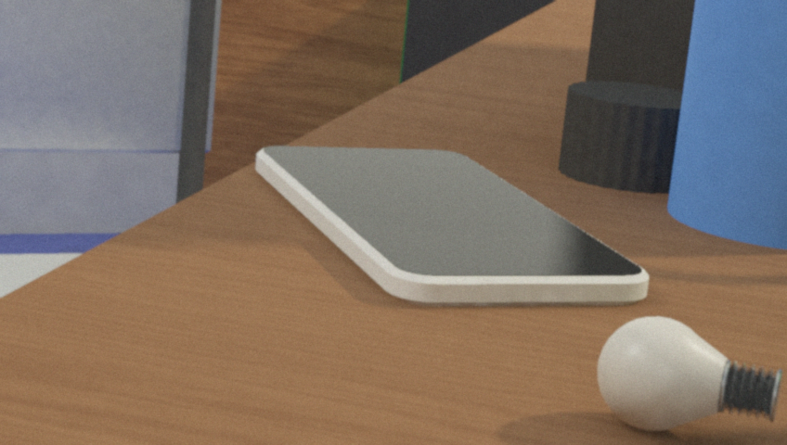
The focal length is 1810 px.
[INFO] direct distance the phone at column 447, row 229–the cap at column 620, row 135: 12.9 cm
[INFO] farther from viewpoint the cap at column 620, row 135 vs the phone at column 447, row 229: the cap
[INFO] which farther the bulb at column 677, row 377 or the spot at pixel column 492, row 216: the spot at pixel column 492, row 216
[INFO] the spot at pixel column 334, row 3 range from camera: 302.4 cm
[INFO] measured depth of the spot at pixel column 714, row 20: 57.4 cm
